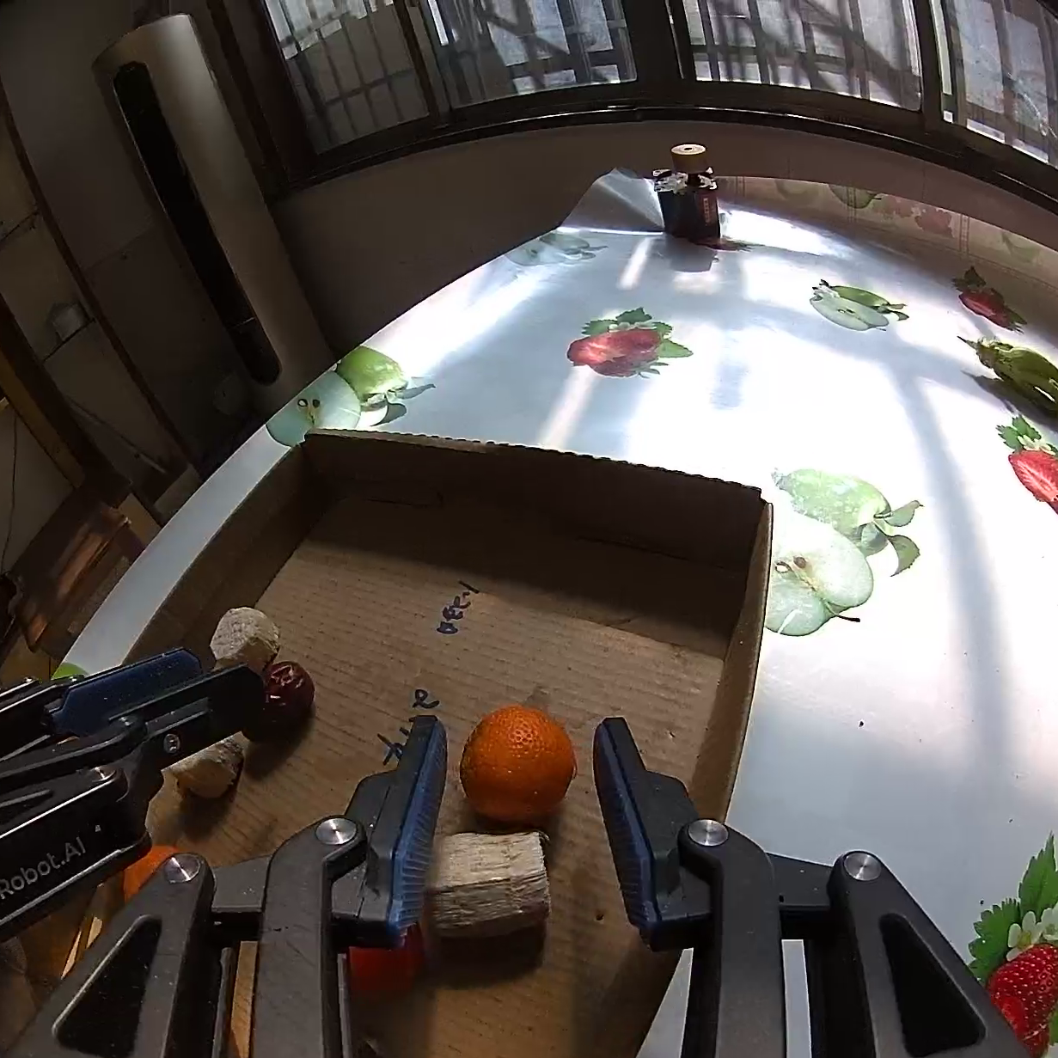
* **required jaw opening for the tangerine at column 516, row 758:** 2.6 cm
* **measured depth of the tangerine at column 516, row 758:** 11.1 cm
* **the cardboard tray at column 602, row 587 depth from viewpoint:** 18.2 cm
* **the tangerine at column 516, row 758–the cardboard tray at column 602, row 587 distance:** 8.6 cm
